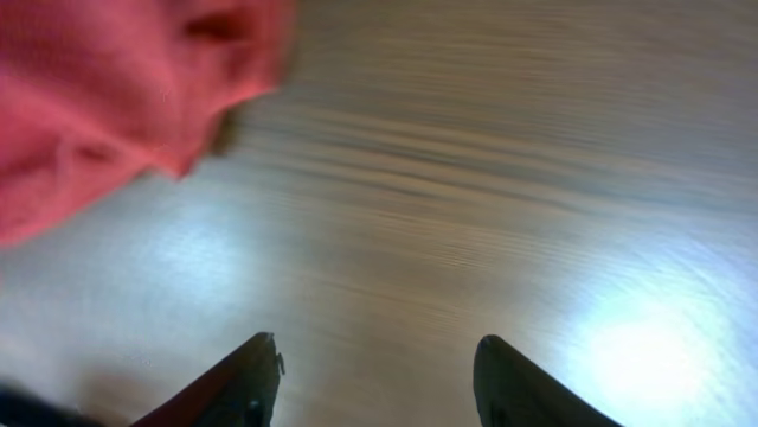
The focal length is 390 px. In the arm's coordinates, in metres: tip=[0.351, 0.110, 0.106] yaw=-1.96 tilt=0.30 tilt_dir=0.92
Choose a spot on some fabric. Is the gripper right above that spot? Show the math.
Fabric: pixel (127, 70)
Spot straight below the gripper: (442, 206)
Gap right in the image ≈ -0.174 m
Gap up in the image ≈ 0.066 m
Image right, in the arm's axes = (cos(yaw), sin(yaw)) = (cos(-1.96), sin(-1.96)) = (-0.379, -0.925)
Image up, in the arm's axes = (-sin(yaw), cos(yaw)) = (0.925, -0.379)
Move = gap right × image right + gap up × image up = -0.174 × (-0.379, -0.925) + 0.066 × (0.925, -0.379) = (0.127, 0.136) m
Goal = tip + move = (0.351, 0.110) + (0.127, 0.136) = (0.478, 0.246) m
Length of the move = √(0.127² + 0.136²) = 0.186 m
Lined up (within 0.02 m)? 0.186 ≥ 0.02, so no
